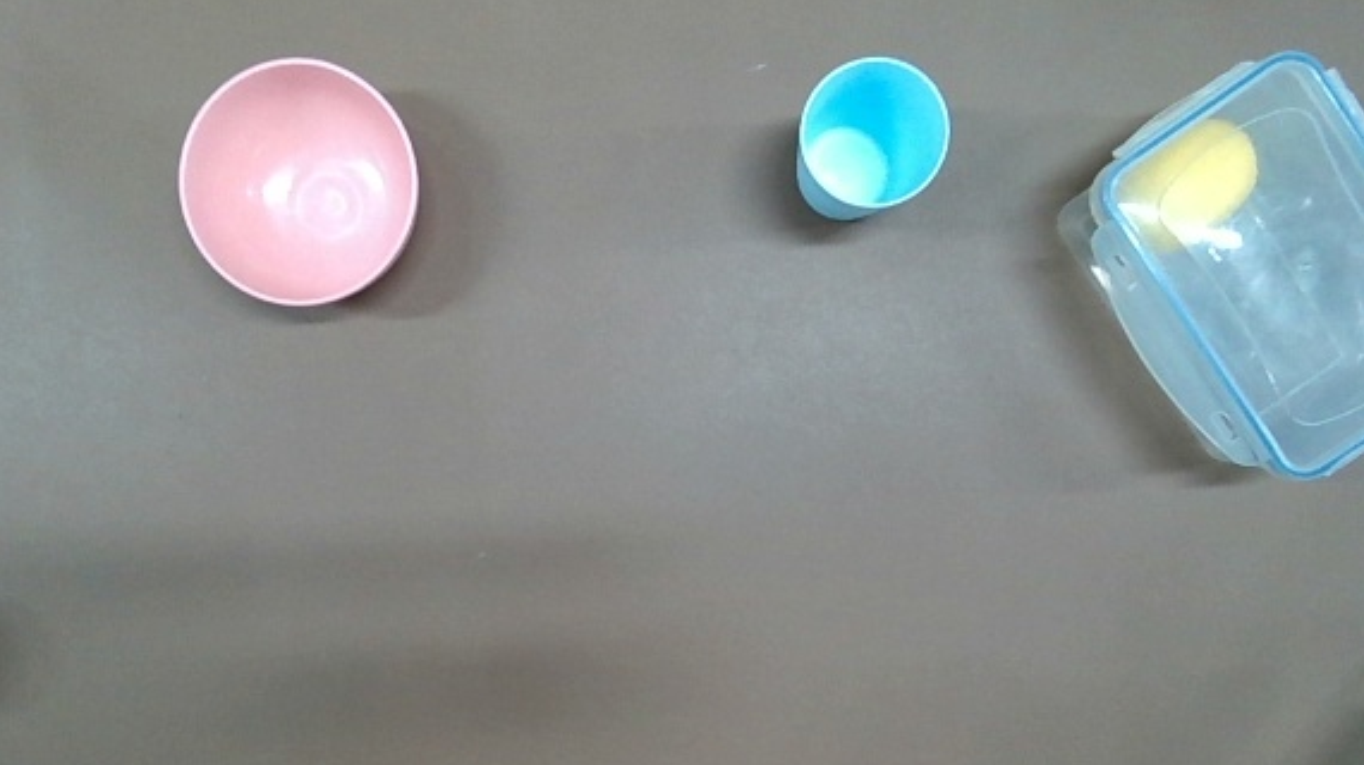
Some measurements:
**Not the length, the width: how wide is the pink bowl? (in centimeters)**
13.6 cm

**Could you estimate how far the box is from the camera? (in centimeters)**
50.0 cm

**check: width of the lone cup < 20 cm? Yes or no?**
yes

